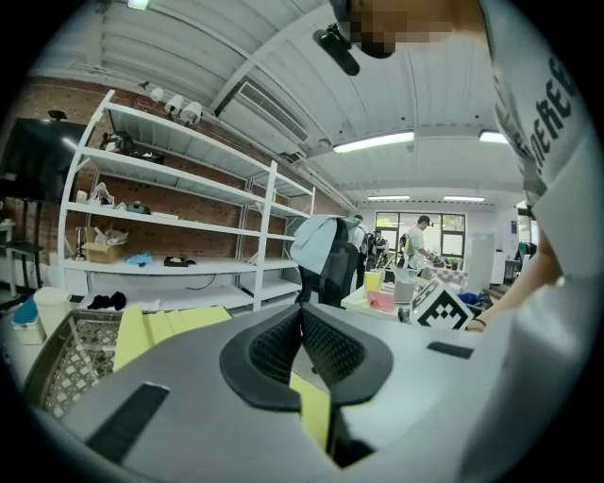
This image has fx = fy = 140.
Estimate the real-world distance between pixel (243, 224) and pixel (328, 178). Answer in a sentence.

My estimate is 2.86 m.

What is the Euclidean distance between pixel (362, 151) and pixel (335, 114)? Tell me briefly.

1.02 m or so.

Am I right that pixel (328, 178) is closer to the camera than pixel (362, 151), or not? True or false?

false

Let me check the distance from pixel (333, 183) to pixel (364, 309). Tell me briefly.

Estimated: 4.20 m.

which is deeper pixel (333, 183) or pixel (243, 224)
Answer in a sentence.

Pixel (333, 183) is the farther one.

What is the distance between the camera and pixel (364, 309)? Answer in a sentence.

It's 0.45 m away.

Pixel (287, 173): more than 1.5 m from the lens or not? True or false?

true

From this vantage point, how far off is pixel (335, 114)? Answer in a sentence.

I'd say 1.66 m.

